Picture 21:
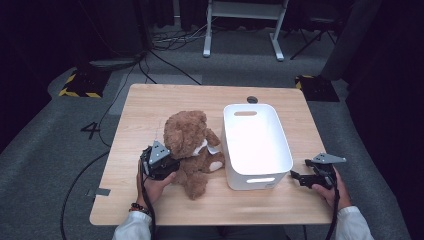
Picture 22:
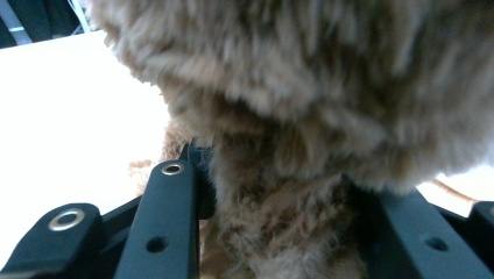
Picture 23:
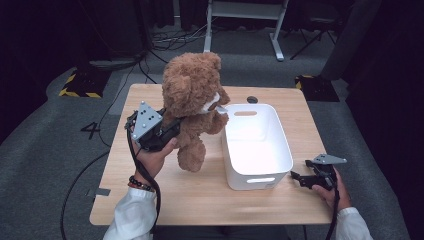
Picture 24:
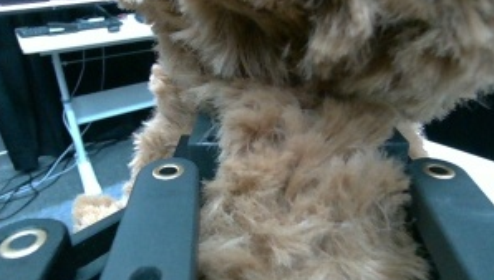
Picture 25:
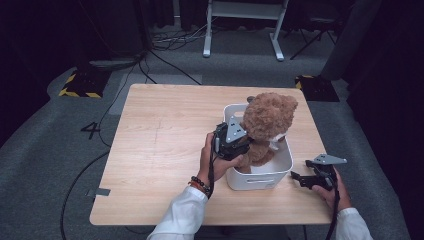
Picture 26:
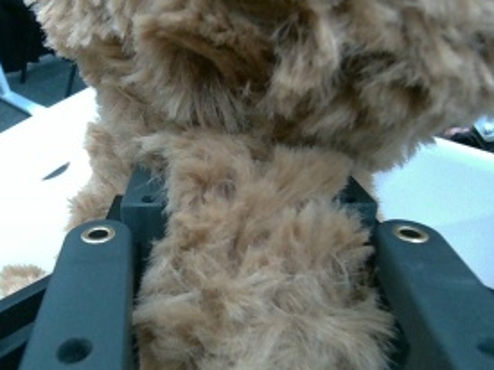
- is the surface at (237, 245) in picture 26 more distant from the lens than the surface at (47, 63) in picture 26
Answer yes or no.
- no
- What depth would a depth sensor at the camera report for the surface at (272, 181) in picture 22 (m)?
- roughly 0.068m
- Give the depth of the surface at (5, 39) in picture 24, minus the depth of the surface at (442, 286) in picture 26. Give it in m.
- 1.578m
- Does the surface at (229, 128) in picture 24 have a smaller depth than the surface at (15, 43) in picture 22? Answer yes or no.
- yes
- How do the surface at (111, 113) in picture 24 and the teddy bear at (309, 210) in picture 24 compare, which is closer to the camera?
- the teddy bear at (309, 210) in picture 24
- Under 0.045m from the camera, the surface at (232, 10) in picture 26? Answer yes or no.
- no
